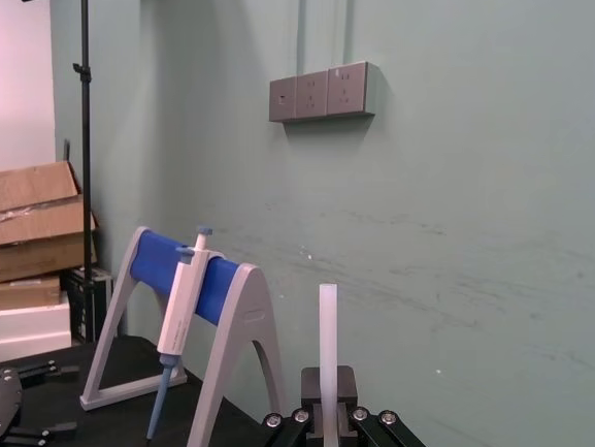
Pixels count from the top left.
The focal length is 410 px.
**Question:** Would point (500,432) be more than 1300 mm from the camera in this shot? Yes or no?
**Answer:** No

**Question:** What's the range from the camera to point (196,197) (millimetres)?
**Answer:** Approx. 1213 mm

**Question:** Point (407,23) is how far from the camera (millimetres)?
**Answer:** Approx. 696 mm

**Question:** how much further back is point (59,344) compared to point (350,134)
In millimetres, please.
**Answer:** Approx. 809 mm

